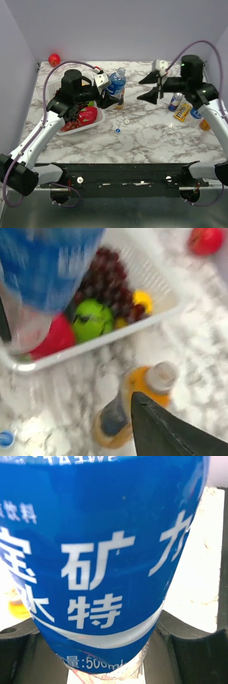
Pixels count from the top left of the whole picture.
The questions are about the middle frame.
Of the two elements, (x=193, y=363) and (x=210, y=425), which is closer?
(x=210, y=425)

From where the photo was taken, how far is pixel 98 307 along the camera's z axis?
0.549 metres

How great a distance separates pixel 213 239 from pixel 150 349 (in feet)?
1.087

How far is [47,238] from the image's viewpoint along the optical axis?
5.83 inches

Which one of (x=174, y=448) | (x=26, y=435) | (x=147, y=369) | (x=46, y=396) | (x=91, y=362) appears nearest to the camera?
(x=174, y=448)

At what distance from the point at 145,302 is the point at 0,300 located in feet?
1.393

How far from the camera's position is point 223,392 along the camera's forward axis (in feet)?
2.095

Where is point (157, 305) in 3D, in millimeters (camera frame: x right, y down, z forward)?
(81, -68, 631)

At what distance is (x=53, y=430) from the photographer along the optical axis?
0.504 metres

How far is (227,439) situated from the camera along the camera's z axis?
0.585 m

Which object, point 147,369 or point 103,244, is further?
point 103,244

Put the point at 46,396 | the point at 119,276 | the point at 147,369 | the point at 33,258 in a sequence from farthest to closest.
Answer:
the point at 119,276, the point at 46,396, the point at 147,369, the point at 33,258

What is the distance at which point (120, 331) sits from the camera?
511mm

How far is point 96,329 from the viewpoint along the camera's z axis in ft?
1.763

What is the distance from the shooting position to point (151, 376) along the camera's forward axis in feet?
1.188

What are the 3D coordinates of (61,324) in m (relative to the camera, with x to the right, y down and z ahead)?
(-0.084, -0.027, 0.507)

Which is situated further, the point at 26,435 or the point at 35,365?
the point at 26,435

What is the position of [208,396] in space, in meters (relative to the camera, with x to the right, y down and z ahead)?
(0.175, 0.104, 0.623)

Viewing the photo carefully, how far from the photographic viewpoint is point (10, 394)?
1.685 ft

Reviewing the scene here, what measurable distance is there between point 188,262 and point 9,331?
68.2 centimetres

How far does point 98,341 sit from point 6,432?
0.643 ft

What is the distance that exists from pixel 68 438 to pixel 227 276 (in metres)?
0.551

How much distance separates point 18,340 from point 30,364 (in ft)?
0.715
